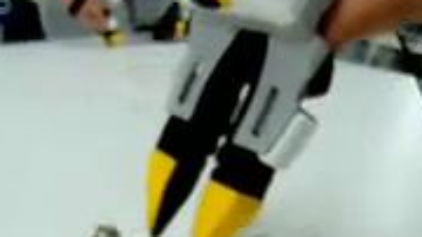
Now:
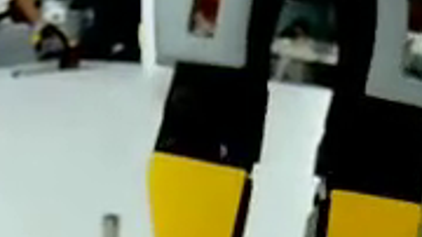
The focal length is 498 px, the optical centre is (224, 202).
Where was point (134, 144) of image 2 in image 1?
hidden
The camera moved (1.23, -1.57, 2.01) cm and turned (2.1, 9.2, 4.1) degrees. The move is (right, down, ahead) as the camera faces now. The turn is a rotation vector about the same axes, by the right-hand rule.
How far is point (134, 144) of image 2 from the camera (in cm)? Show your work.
In image 1: hidden, so can't triangulate
Depth ≈ 70.6 cm
